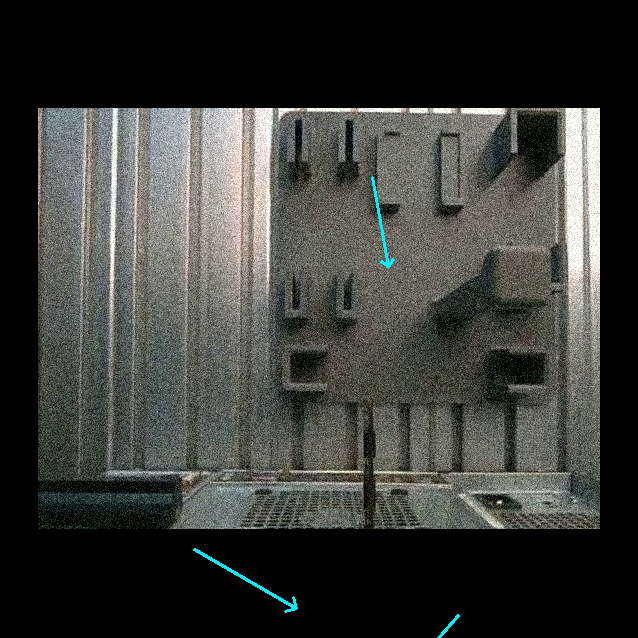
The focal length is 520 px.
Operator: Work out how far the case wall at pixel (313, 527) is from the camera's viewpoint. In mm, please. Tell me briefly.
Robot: Maybe 240 mm.
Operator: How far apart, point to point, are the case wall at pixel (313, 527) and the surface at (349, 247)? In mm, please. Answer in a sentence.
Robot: I'd say 213 mm.
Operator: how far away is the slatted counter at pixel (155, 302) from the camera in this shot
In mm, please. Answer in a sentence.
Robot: I'd estimate 394 mm.
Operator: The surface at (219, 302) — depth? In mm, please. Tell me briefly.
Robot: 392 mm from the camera.
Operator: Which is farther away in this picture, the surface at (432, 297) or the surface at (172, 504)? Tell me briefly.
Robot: The surface at (432, 297), I'd say.
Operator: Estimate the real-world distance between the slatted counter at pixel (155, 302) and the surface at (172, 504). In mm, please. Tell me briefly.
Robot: approx 188 mm
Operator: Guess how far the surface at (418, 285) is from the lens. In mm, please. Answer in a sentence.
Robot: I'd say 385 mm.
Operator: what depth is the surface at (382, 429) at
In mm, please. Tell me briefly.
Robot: About 379 mm from the camera.
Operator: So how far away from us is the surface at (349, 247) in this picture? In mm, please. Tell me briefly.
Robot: Approximately 389 mm.
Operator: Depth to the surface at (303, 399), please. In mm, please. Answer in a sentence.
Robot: The camera is 383 mm from the surface at (303, 399).
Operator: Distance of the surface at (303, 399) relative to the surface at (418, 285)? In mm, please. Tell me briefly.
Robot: Just about 119 mm.
